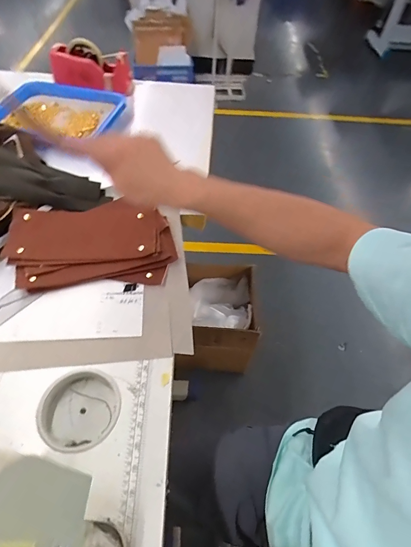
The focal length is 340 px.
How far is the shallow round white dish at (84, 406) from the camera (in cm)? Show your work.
Opposite edges: (37, 411), (120, 411)
Actual size ~ 11.6 cm
Size in pixels = 120 - 37 = 83 px
Depth = focal length * actual size / size in pixels = 340 * 11.6 / 83 = 47.5 cm
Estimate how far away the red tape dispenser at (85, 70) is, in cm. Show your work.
Opposite edges: (49, 57), (132, 71)
Actual size ~ 22.2 cm
Size in pixels = sqrt((132 - 49)**2 + (71 - 57)**2) = 84 px
Depth = focal length * actual size / size in pixels = 340 * 22.2 / 84 = 89.9 cm
